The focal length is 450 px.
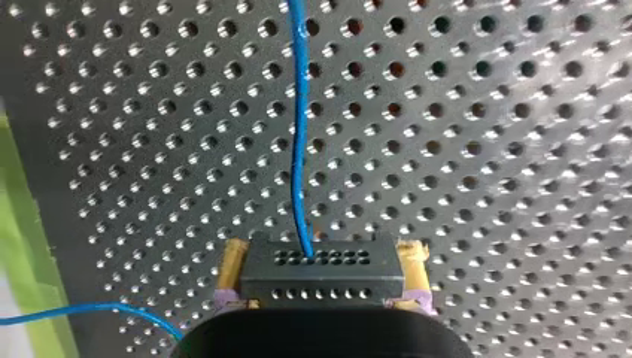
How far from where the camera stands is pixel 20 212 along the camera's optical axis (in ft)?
0.959

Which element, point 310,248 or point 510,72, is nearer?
point 310,248

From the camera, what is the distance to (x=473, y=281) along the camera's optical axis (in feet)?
0.882

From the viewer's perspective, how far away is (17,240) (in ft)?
1.000

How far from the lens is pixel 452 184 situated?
0.241m

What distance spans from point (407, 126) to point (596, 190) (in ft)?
0.340

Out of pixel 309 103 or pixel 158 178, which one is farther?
pixel 158 178

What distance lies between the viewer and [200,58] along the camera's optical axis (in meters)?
0.227

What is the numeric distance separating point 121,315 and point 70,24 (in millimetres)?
200

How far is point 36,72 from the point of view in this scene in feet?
0.797

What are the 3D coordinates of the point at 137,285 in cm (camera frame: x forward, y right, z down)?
(30.9, -12.4, 6.4)

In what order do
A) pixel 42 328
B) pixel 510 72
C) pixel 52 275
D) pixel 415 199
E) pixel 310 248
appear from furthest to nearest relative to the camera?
pixel 42 328, pixel 52 275, pixel 415 199, pixel 510 72, pixel 310 248

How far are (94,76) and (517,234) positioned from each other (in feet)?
0.808

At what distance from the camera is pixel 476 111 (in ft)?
0.733

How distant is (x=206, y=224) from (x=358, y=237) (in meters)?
0.094

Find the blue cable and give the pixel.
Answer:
(298,134)

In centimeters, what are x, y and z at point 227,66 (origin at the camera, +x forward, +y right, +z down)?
(22.8, -4.6, -6.4)

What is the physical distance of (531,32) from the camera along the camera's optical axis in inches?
7.95

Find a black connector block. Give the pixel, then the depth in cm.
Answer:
(324, 275), 12.0 cm
